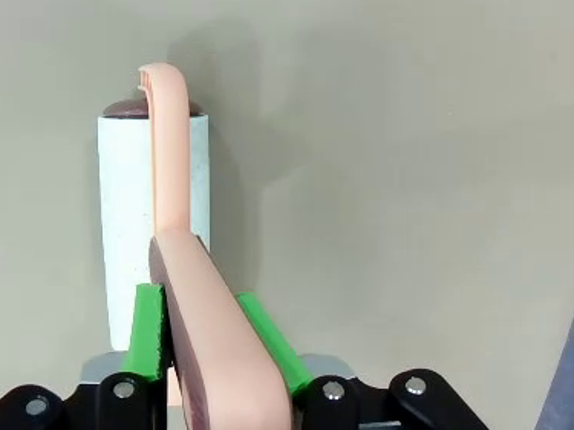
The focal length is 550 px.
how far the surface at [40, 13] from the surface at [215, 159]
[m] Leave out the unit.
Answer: 0.109
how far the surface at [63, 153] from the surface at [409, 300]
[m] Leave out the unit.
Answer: 0.178
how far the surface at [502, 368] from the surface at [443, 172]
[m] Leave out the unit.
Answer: 0.111
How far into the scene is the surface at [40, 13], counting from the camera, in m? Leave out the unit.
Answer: 0.229
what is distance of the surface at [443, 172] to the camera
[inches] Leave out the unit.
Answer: 9.5
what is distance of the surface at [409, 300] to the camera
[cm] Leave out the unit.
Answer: 25.9
